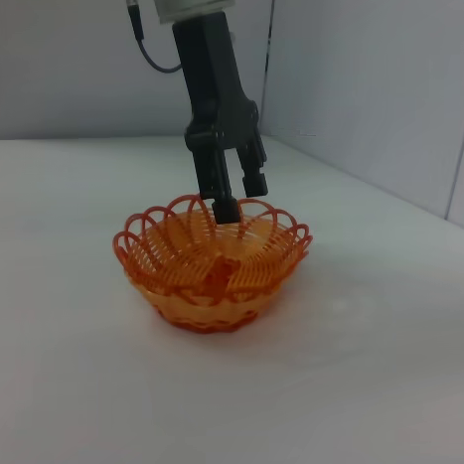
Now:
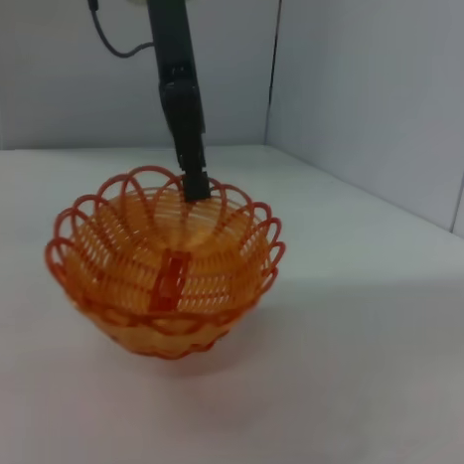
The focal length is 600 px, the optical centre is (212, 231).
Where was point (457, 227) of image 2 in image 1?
[451, 214]
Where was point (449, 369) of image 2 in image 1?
[444, 352]
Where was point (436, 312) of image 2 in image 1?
[431, 297]
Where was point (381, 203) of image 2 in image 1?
[376, 192]
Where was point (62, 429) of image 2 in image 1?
[61, 410]
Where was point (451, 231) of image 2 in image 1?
[446, 218]
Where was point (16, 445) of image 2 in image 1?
[16, 426]
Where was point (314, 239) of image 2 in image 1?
[310, 227]
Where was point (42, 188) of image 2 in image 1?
[38, 177]
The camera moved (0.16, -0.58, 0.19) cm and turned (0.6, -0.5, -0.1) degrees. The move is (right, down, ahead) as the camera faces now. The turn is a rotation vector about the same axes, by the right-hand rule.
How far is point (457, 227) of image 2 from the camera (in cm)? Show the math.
In image 1: (451, 214)
Lens distortion: small
Corrected for the turn = (451, 214) rotated by (-0.6, 0.5, 0.1) degrees = (457, 221)
Disparity in y = 221 − 227 = -6 px, too small to triangulate
Estimated depth ≈ 62.0 cm
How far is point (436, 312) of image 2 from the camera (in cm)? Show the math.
In image 1: (431, 297)
Lens distortion: small
Corrected for the turn = (431, 297) rotated by (-0.6, 0.5, 0.1) degrees = (437, 304)
Disparity in y = 304 − 312 = -8 px, too small to triangulate
Estimated depth ≈ 45.7 cm
